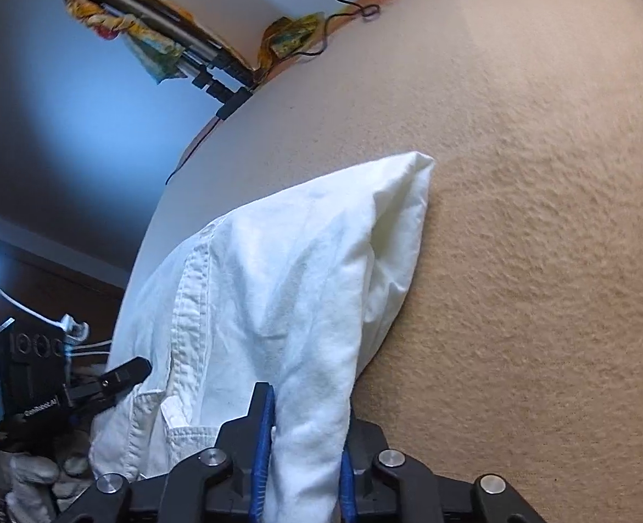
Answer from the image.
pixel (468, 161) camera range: 13 centimeters
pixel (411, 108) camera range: 17 centimeters
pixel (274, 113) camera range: 32 centimeters
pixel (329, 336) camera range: 11 centimeters
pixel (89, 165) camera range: 74 centimeters
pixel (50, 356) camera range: 24 centimeters
